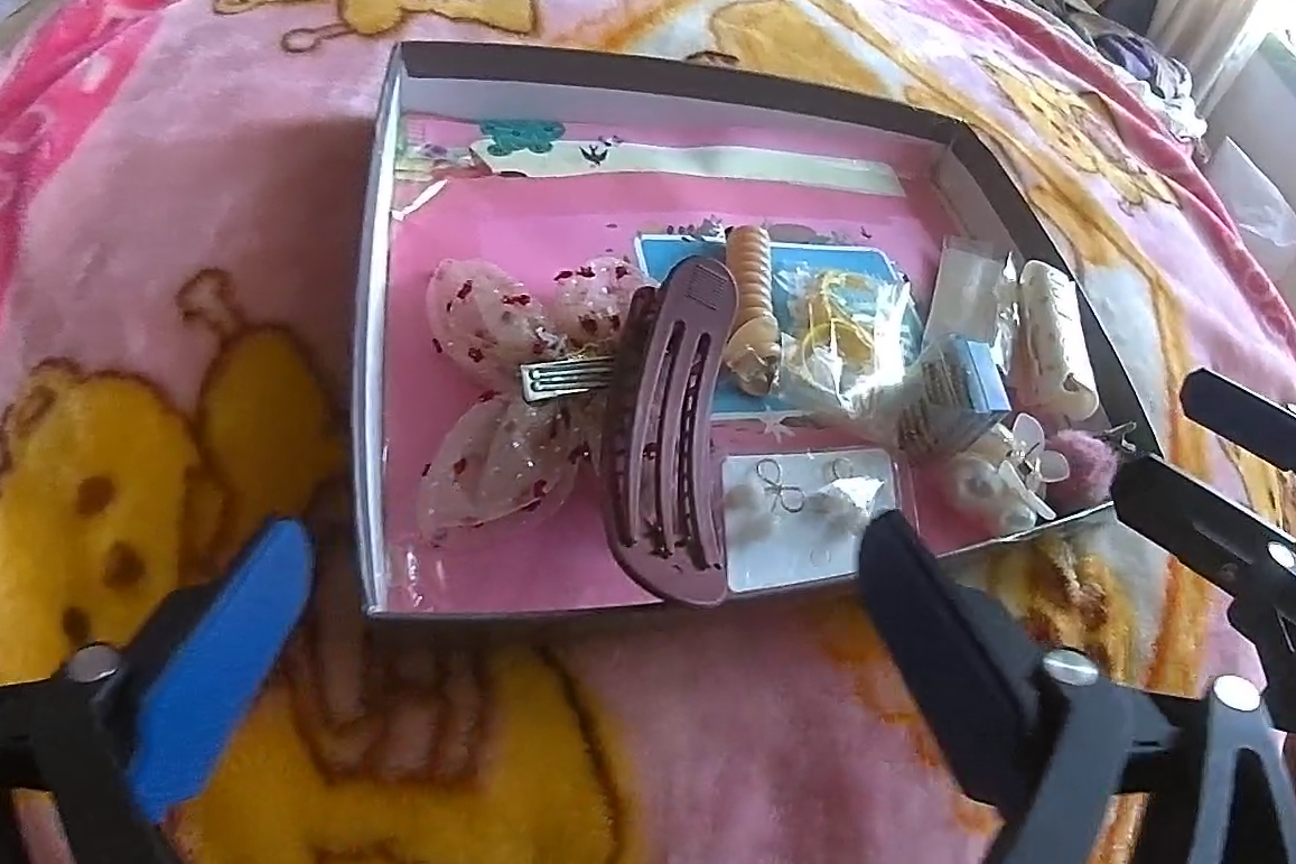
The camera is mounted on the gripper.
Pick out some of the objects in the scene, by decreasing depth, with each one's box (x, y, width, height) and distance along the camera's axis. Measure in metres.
- shallow open box: [353, 43, 805, 578], 0.284 m
- clear plastic bag: [923, 238, 97, 134], 0.270 m
- clear plastic bag: [775, 269, 144, 150], 0.234 m
- white cylindrical roll: [1017, 261, 82, 163], 0.226 m
- beige spiral hair tie: [724, 226, 57, 172], 0.220 m
- small blue box: [896, 336, 114, 125], 0.206 m
- pink pom-pom: [1044, 429, 76, 86], 0.204 m
- white bow hair clip: [948, 414, 123, 122], 0.198 m

